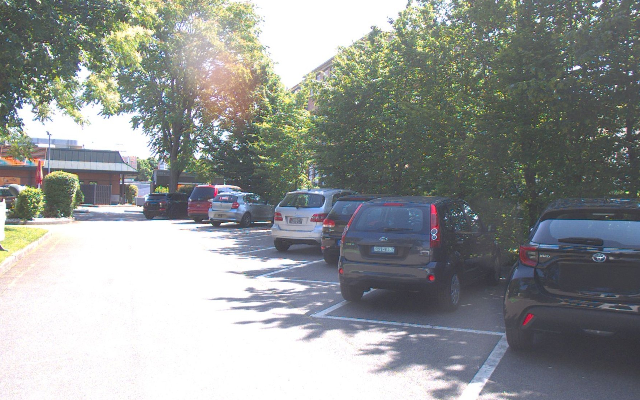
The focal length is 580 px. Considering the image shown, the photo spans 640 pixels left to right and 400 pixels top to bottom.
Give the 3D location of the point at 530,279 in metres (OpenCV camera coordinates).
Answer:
(1.99, 0.71, 5.50)

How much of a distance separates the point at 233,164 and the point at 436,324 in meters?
28.9

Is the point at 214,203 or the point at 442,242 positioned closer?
the point at 442,242

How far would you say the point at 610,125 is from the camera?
923cm

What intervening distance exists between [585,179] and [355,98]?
820 cm

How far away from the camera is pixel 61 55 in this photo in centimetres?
1360

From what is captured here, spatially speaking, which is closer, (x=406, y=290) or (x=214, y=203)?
(x=406, y=290)

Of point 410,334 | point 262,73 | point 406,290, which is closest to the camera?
point 410,334

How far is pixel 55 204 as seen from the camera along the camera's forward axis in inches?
1081

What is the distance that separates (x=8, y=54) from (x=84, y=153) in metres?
50.2

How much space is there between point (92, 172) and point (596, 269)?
58.8 meters

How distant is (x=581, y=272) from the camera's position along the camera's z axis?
17.0 ft

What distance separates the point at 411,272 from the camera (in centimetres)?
745

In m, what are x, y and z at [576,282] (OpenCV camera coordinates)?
(2.28, 0.70, 5.19)

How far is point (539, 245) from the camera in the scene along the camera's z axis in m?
5.53

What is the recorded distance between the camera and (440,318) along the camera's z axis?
734 centimetres

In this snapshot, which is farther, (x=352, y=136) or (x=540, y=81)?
(x=352, y=136)

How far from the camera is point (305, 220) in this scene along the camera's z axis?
1466 centimetres

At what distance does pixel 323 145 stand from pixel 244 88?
1476 centimetres

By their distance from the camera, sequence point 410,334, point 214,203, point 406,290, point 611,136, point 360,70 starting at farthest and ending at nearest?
point 214,203 > point 360,70 > point 611,136 > point 406,290 > point 410,334

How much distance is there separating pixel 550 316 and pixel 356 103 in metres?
12.0

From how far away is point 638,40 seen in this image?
8.22 m

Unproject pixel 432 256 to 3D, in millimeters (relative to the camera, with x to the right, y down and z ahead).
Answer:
(1430, 679, 7423)
